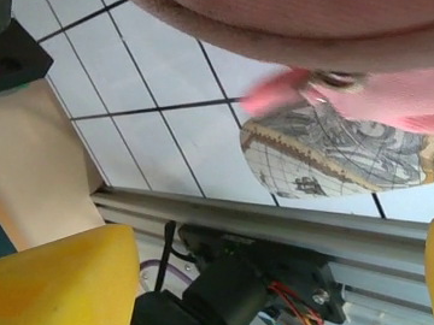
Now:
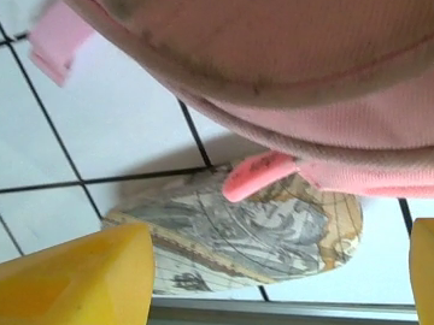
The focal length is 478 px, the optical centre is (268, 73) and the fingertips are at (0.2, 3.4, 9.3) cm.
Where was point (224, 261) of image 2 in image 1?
[336, 167]
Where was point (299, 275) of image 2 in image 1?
[402, 184]
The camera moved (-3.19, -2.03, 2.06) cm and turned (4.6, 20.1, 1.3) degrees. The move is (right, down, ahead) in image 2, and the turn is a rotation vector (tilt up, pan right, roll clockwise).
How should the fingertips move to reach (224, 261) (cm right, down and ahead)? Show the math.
In image 1: (336, 167)
Lens distortion: small
Without the rotation = (336, 167) rotated by (-4.6, -20.1, -1.3) degrees = (169, 210)
Shift in x = 169 − 224 = -55 px
Pixels from centre = 169 − 268 = -99 px
Depth = (focal length × move right − pixels from centre × move ahead) / shift = (478 × (-3.19) − (-99) × 2.06) / (-55) = (-1524.82 − (-203.94)) / (-55) = -1320.88 / (-55) = 24.0 cm
Right of the camera = (x − centre x) × depth / focal length = (224 − 268) × 24.0 / 478 = -2.2 cm
Down from the camera = (y − centre y) × depth / focal length = (261 − 73) × 24.0 / 478 = 9.4 cm
From the fingertips = (right, down, depth) − fingertips = (-2.2, 9.4, 24.0) − (0.2, 3.4, 9.3) = (-2.4, 6.0, 14.7) cm
Would closing now pinch that exact spot? no
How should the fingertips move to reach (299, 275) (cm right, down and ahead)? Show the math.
In image 1: (402, 184)
Lens distortion: small
Without the rotation = (402, 184) rotated by (-4.6, -20.1, -1.3) degrees = (235, 220)
Shift in x = 235 − 299 = -64 px
Pixels from centre = 235 − 268 = -33 px
Depth = (focal length × move right − pixels from centre × move ahead) / shift = (478 × (-3.19) − (-33) × 2.06) / (-64) = (-1524.82 − (-67.98)) / (-64) = -1456.84 / (-64) = 22.8 cm
Right of the camera = (x − centre x) × depth / focal length = (299 − 268) × 22.8 / 478 = 1.5 cm
Down from the camera = (y − centre y) × depth / focal length = (275 − 73) × 22.8 / 478 = 9.6 cm
From the fingertips = (right, down, depth) − fingertips = (1.5, 9.6, 22.8) − (0.2, 3.4, 9.3) = (1.3, 6.2, 13.5) cm
Would closing now pinch that exact spot? no
